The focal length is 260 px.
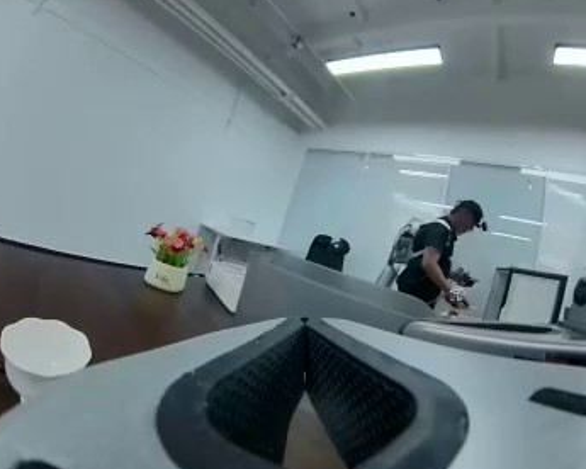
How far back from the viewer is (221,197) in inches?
127.65

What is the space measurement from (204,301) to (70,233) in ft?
7.590

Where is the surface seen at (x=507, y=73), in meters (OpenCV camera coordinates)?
(2.674, -1.894, 2.191)

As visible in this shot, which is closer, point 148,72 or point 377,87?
point 148,72

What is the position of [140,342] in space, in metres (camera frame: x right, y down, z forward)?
(-0.290, 0.214, 0.445)

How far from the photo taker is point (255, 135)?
3399mm

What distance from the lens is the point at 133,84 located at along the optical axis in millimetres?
2097

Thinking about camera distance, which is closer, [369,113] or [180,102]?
[180,102]

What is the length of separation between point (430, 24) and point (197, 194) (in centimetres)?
326.0

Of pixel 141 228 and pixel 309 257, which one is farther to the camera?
pixel 309 257

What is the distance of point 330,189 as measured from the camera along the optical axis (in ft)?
11.563

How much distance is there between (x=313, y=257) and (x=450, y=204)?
1757 mm

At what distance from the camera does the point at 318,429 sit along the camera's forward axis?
14.83 inches

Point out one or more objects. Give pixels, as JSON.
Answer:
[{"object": "wavy-rimmed cup", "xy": [41, 352]}]

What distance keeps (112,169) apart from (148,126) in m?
0.584

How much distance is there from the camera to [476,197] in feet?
7.837

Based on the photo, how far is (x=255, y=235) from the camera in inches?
147.28

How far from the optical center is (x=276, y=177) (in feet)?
12.449
